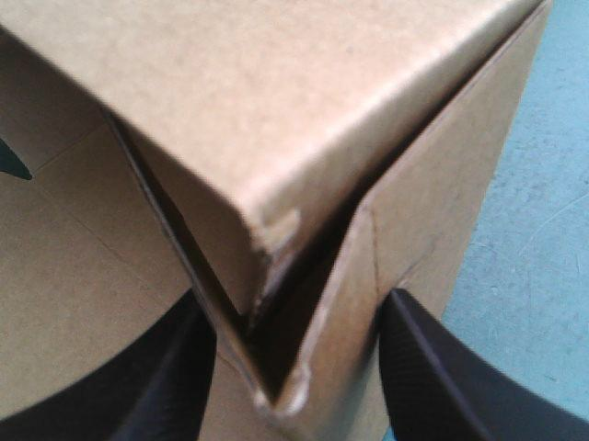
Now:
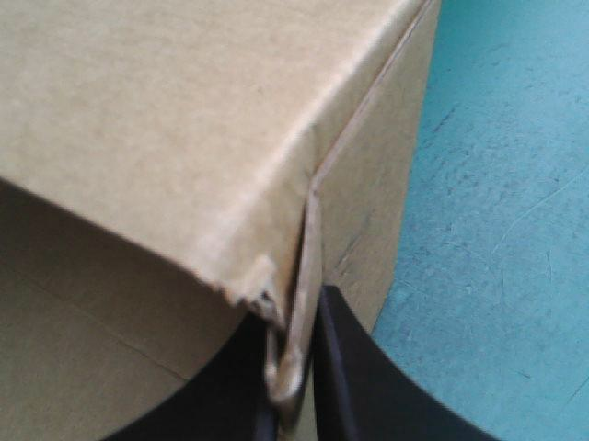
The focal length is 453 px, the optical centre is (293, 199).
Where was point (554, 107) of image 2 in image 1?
[585, 109]
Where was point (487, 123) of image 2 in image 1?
[516, 123]
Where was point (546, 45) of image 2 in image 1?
[577, 45]
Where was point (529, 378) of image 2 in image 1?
[555, 380]
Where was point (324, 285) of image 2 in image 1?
moved
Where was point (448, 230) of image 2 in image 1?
[474, 230]
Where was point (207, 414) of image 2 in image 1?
on the gripper
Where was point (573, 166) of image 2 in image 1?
out of view
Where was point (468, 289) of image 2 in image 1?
[494, 290]
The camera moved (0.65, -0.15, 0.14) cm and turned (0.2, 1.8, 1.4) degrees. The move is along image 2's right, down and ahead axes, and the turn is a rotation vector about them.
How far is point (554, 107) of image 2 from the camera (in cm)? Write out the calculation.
In image 1: (585, 109)
Lens distortion: small
With the camera's turn undone = (585, 109) rotated by (-0.2, -1.8, -1.4) degrees = (563, 106)
Parallax in x = 563 - 554 = 9 px, too small to triangulate
Depth ~ 30.9 cm
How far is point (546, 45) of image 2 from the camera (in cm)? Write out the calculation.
In image 1: (577, 45)
Lens distortion: small
With the camera's turn undone = (577, 45) rotated by (-0.2, -1.8, -1.4) degrees = (554, 43)
Parallax in x = 554 - 546 = 8 px, too small to triangulate
Depth ~ 33.9 cm
